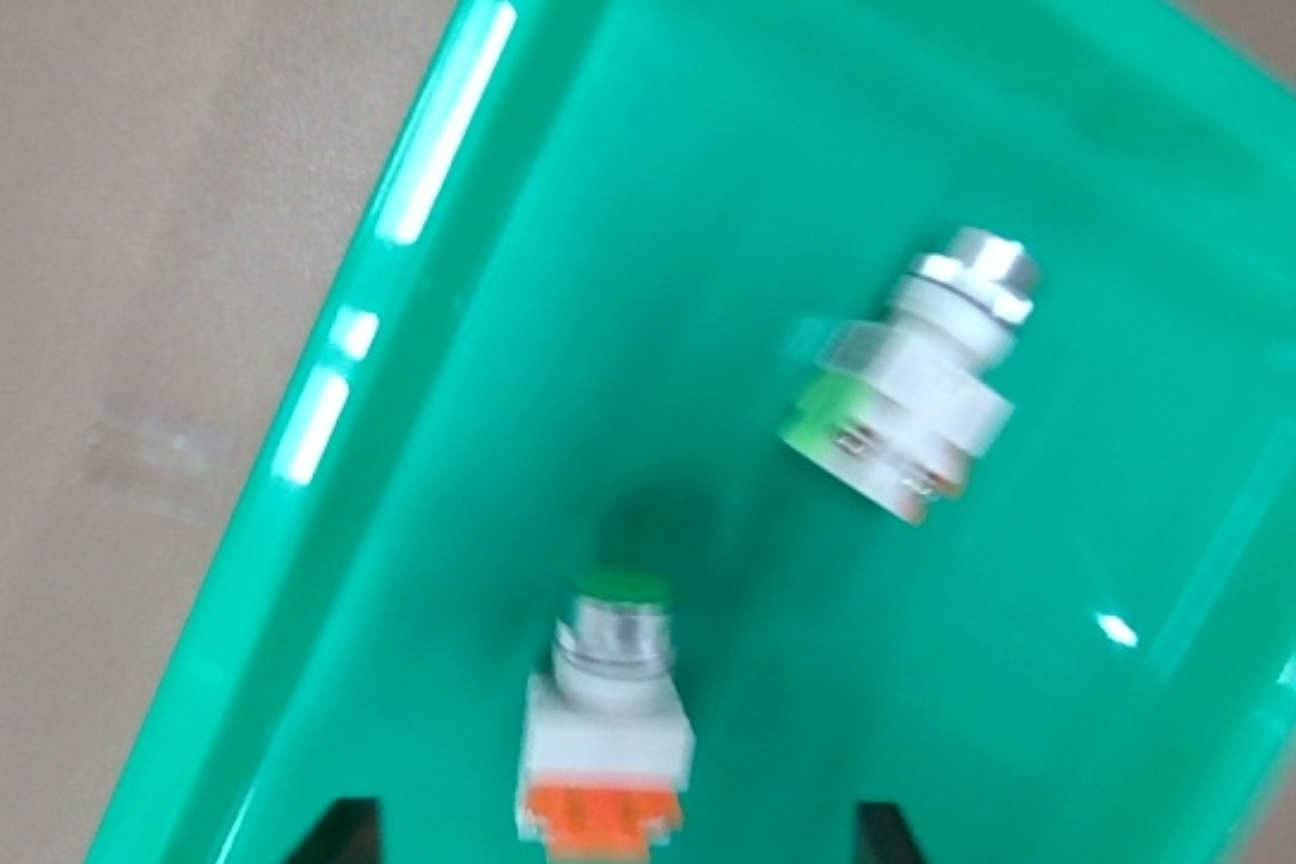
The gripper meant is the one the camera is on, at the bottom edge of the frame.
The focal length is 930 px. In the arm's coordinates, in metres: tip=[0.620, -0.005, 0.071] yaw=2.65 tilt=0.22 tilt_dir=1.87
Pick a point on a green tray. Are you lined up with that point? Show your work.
Green tray: at (700, 115)
Spot straight below the gripper: (601, 722)
Error right in the picture ≈ 0.031 m
Error up in the picture ≈ 0.130 m
Picture right, in the arm's axes = (cos(yaw), sin(yaw)) = (cos(2.65), sin(2.65)) = (-0.882, 0.472)
Picture up, in the arm's axes = (-sin(yaw), cos(yaw)) = (-0.472, -0.882)
Move = error right × picture right + error up × picture up = 0.031 × (-0.882, 0.472) + 0.130 × (-0.472, -0.882) = (-0.089, -0.100) m
New position = tip + move = (0.620, -0.005) + (-0.089, -0.100) = (0.531, -0.105) m
Length of the move = √((-0.089)² + (-0.100)²) = 0.134 m
Lined up (within 0.02 m)? 0.134 ≥ 0.02, so no
